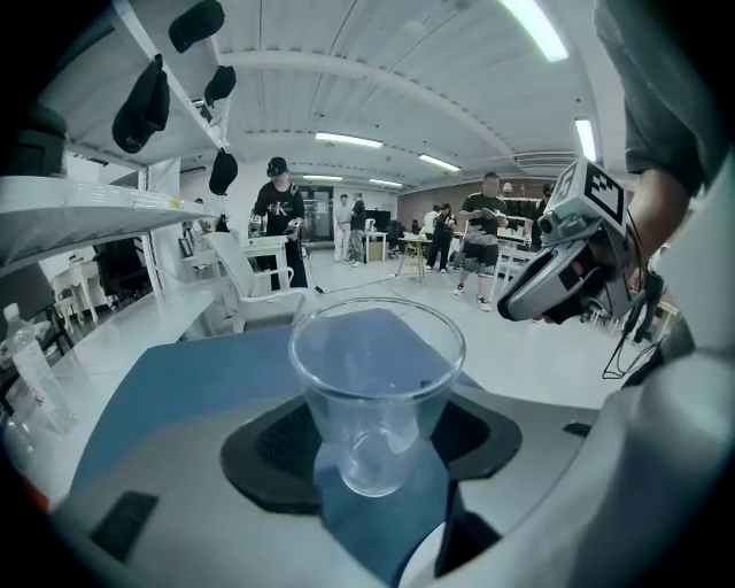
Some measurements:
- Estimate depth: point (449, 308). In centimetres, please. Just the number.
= 210.4
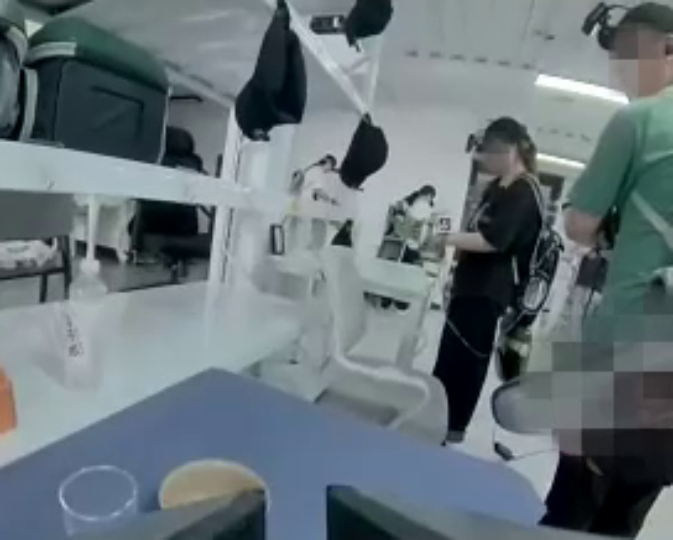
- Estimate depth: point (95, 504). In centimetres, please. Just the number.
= 22.5
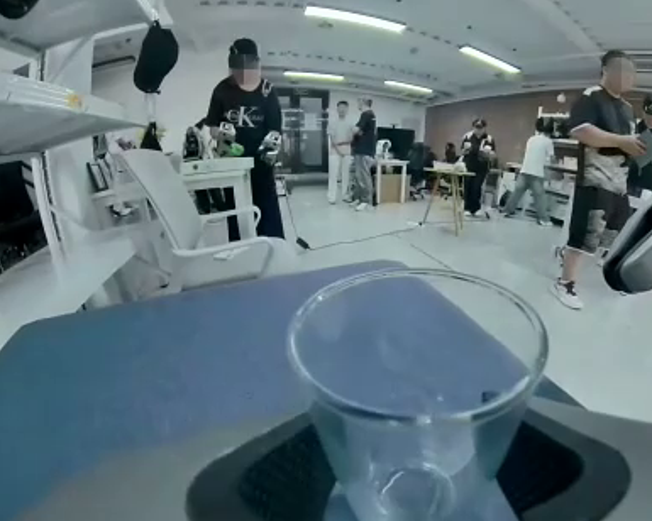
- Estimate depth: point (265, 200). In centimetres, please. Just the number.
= 182.4
